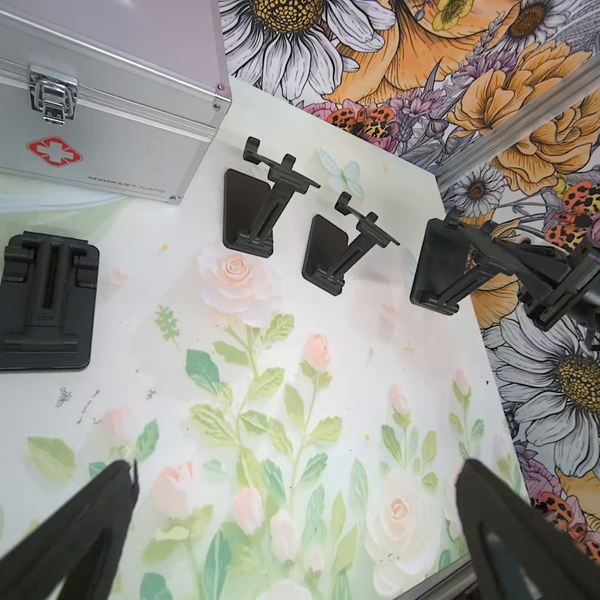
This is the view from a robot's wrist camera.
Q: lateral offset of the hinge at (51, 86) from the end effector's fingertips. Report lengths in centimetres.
18.0 to the left
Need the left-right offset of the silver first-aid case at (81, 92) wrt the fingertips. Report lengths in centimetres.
16.7 to the left
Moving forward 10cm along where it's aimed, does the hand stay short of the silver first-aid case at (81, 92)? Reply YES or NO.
YES
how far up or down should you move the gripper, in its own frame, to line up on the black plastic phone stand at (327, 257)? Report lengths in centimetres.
10.7 down
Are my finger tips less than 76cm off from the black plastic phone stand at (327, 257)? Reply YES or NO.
YES
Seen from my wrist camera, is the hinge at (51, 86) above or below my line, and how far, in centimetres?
10.2 up
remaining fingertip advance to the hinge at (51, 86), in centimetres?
21.8
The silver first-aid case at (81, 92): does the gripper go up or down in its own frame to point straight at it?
up
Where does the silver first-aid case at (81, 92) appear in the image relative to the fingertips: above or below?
above
